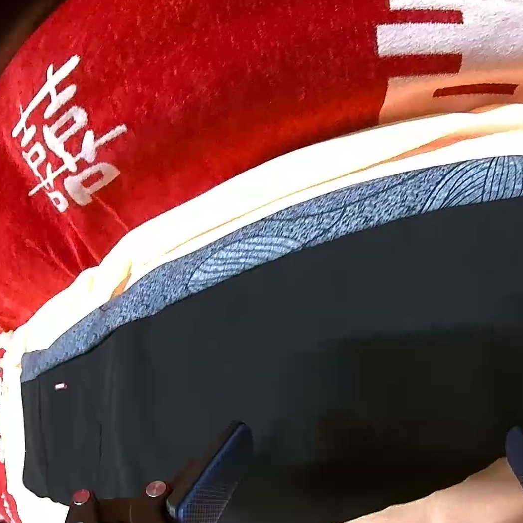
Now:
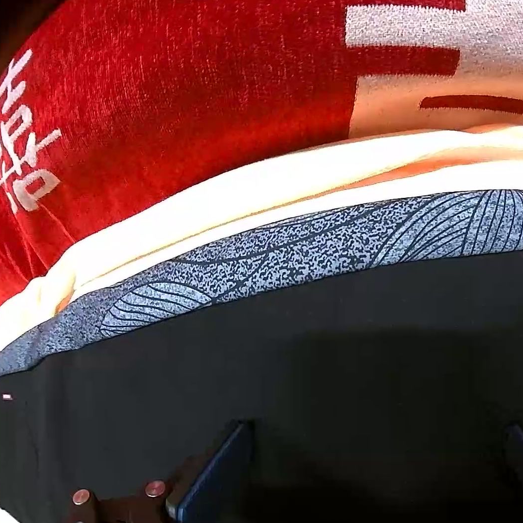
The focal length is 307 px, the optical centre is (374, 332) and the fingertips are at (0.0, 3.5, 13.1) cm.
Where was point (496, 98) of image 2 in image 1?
[492, 84]
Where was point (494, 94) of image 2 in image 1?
[490, 81]
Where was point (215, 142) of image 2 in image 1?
[272, 131]
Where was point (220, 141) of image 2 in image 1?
[276, 130]
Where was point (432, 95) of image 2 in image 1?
[443, 87]
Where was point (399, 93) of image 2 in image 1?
[419, 88]
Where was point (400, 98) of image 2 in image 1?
[419, 91]
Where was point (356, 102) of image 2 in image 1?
[386, 97]
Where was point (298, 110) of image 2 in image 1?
[341, 104]
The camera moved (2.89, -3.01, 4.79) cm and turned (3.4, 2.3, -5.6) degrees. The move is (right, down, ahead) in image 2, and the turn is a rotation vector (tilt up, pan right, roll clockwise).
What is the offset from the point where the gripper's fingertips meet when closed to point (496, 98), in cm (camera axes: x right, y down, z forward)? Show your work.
Match in image 1: (492, 84)
Lens distortion: too large to triangulate
Estimated depth ~ 14.7 cm
Right of the camera ~ 8.1 cm
Down from the camera ~ -15.5 cm
Offset = (right, down, depth) - fingertips = (8.1, -15.5, 14.7) - (0.0, 3.5, 13.1) = (8.1, -19.0, 1.6) cm
Would the fingertips close on that exact spot? no
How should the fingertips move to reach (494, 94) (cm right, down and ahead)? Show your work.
Match in image 1: (490, 81)
Lens distortion: too large to triangulate
Estimated depth ~ 14.3 cm
Right of the camera ~ 7.8 cm
Down from the camera ~ -15.4 cm
Offset = (right, down, depth) - fingertips = (7.8, -15.4, 14.3) - (0.0, 3.5, 13.1) = (7.8, -18.9, 1.2) cm
Would the fingertips close on that exact spot? no
